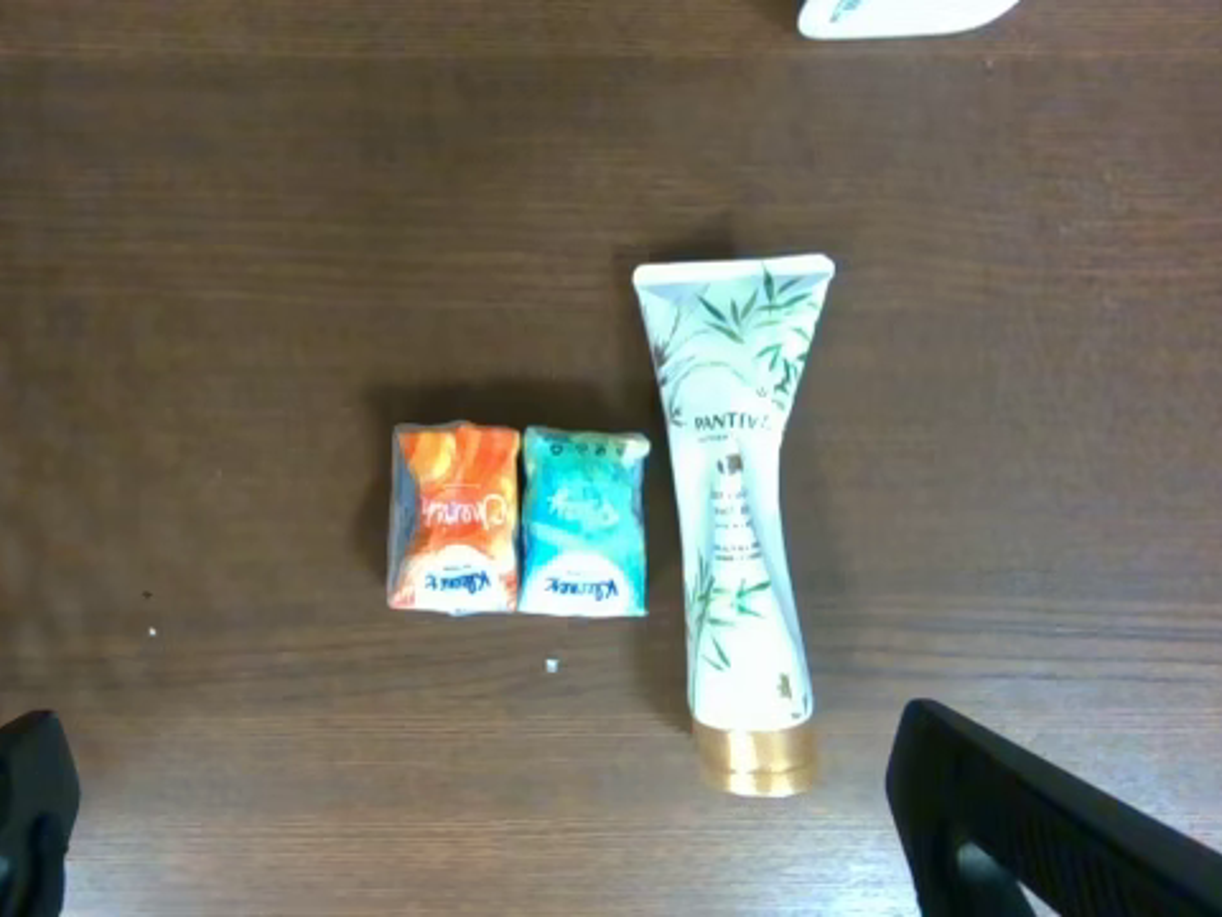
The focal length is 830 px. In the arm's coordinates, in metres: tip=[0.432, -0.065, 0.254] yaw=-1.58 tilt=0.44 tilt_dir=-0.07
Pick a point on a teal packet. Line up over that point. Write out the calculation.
Teal packet: pixel (584, 467)
Spot straight below the gripper: (470, 534)
Gap right in the image ~ 0.045 m
Gap up in the image ~ 0.026 m
Image right, in the arm's axes = (cos(yaw), sin(yaw)) = (cos(-1.58), sin(-1.58)) = (-0.009, -1.000)
Image up, in the arm's axes = (-sin(yaw), cos(yaw)) = (1.000, -0.009)
Move = gap right * image right + gap up * image up = 0.045 * (-0.009, -1.000) + 0.026 * (1.000, -0.009) = (0.026, -0.045) m
New position = tip + move = (0.432, -0.065) + (0.026, -0.045) = (0.458, -0.110) m
Length of the move = sqrt(0.026**2 + (-0.045)**2) = 0.052 m
Lined up before the move (within 0.02 m)? 0.052 >= 0.02, so no
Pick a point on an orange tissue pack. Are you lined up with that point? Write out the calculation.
Orange tissue pack: pixel (454, 487)
Spot straight below the gripper: (470, 534)
Gap right in the image ~ -0.006 m
Gap up in the image ~ 0.018 m
Image right, in the arm's axes = (cos(yaw), sin(yaw)) = (cos(-1.58), sin(-1.58)) = (-0.009, -1.000)
Image up, in the arm's axes = (-sin(yaw), cos(yaw)) = (1.000, -0.009)
Move = gap right * image right + gap up * image up = -0.006 * (-0.009, -1.000) + 0.018 * (1.000, -0.009) = (0.018, 0.006) m
New position = tip + move = (0.432, -0.065) + (0.018, 0.006) = (0.450, -0.059) m
Length of the move = sqrt(0.018**2 + 0.006**2) = 0.019 m
Lined up (within 0.02 m)? 0.019 < 0.02, so yes
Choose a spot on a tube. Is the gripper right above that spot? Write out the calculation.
Tube: pixel (731, 309)
Spot straight below the gripper: (470, 534)
Gap right in the image ~ 0.101 m
Gap up in the image ~ 0.089 m
Image right, in the arm's axes = (cos(yaw), sin(yaw)) = (cos(-1.58), sin(-1.58)) = (-0.009, -1.000)
Image up, in the arm's axes = (-sin(yaw), cos(yaw)) = (1.000, -0.009)
Move = gap right * image right + gap up * image up = 0.101 * (-0.009, -1.000) + 0.089 * (1.000, -0.009) = (0.088, -0.102) m
New position = tip + move = (0.432, -0.065) + (0.088, -0.102) = (0.520, -0.167) m
Length of the move = sqrt(0.088**2 + (-0.102)**2) = 0.135 m
Lined up (within 0.02 m)? 0.135 >= 0.02, so no
